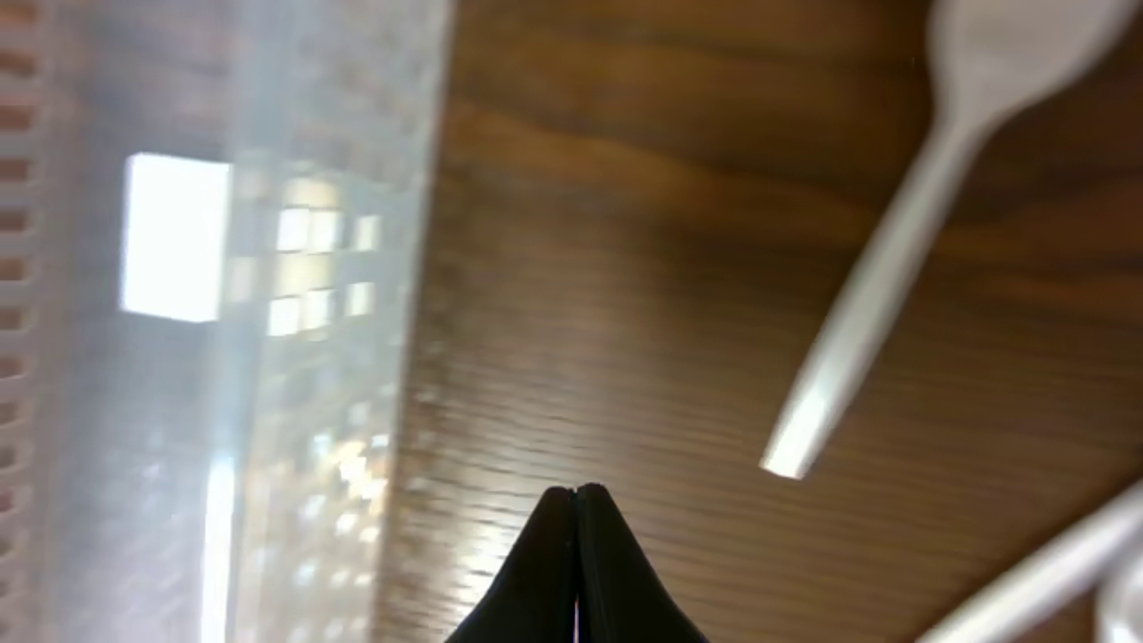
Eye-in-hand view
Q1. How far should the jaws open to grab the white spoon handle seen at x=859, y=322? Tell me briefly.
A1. The real-world width of the white spoon handle seen at x=859, y=322 is close to 16 mm.

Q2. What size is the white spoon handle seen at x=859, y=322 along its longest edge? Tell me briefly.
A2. Taking its longest dimension, the white spoon handle seen at x=859, y=322 measures about 104 mm.

